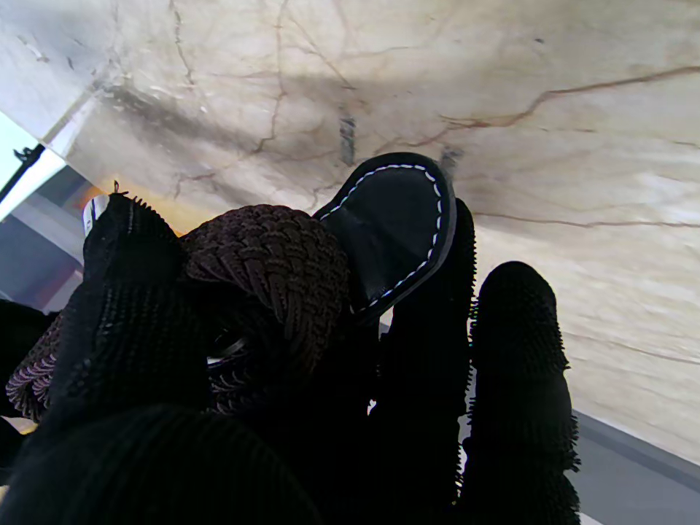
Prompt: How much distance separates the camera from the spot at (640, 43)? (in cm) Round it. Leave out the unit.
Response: 11

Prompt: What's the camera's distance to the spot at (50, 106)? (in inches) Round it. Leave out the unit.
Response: 17

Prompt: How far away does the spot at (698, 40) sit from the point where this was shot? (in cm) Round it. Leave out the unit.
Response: 11

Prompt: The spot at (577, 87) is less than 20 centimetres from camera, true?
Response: yes

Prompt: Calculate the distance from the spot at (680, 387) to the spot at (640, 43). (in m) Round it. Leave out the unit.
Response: 0.24

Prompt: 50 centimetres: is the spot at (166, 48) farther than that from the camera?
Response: no

